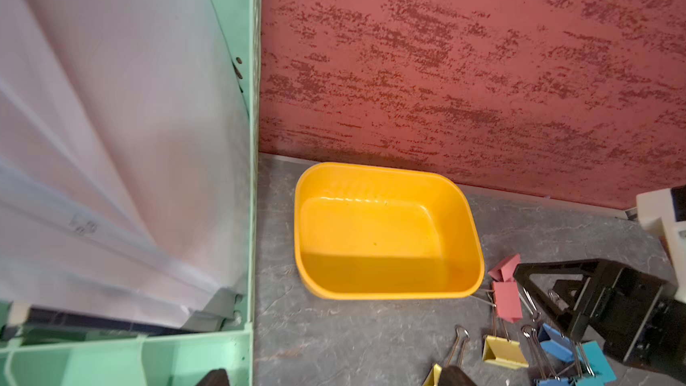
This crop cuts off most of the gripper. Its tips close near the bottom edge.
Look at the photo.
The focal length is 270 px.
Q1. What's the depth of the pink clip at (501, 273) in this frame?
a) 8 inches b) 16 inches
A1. b) 16 inches

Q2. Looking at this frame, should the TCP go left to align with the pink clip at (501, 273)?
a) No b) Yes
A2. a) No

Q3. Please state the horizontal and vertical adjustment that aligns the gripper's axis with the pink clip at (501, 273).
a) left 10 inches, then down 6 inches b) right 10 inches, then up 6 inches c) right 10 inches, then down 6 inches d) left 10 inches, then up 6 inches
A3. c) right 10 inches, then down 6 inches

